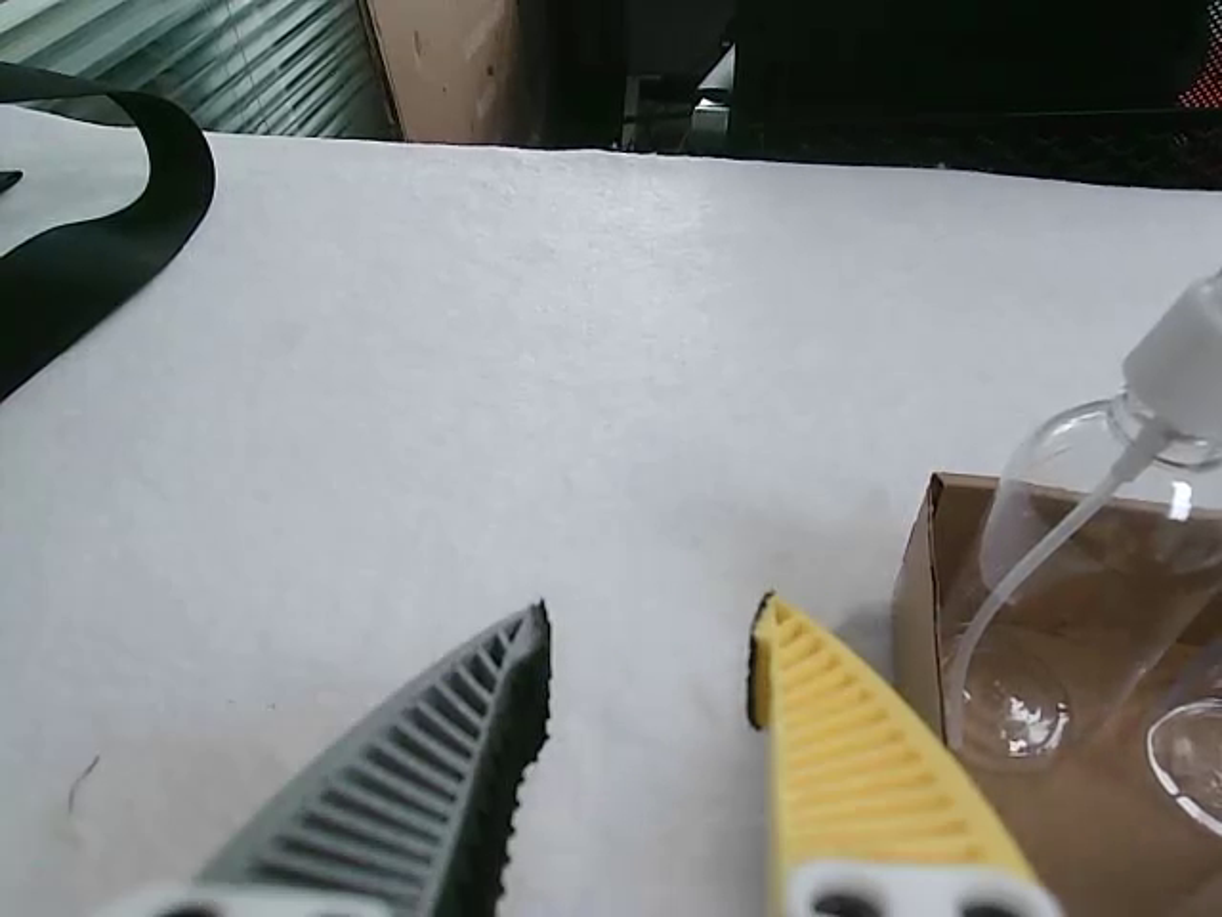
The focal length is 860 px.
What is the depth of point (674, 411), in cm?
33.4
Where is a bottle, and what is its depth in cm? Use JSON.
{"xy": [1093, 564], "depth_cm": 17.2}
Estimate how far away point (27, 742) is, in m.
0.244
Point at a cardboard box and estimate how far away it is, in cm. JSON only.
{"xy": [1104, 839], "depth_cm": 21.7}
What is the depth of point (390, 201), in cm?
44.9
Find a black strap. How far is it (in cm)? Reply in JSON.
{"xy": [69, 276], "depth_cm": 37.7}
